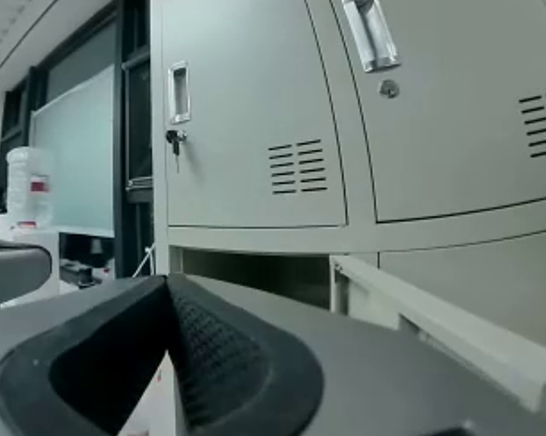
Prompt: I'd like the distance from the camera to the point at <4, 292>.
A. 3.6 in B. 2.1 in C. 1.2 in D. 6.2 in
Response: A. 3.6 in

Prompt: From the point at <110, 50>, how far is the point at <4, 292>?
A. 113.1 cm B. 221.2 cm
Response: B. 221.2 cm

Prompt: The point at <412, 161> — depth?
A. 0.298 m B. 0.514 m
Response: A. 0.298 m

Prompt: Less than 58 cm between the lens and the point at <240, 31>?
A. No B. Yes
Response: B. Yes

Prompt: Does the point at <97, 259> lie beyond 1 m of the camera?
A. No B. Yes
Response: B. Yes

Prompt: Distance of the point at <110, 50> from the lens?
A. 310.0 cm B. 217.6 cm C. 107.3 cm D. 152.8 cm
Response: D. 152.8 cm

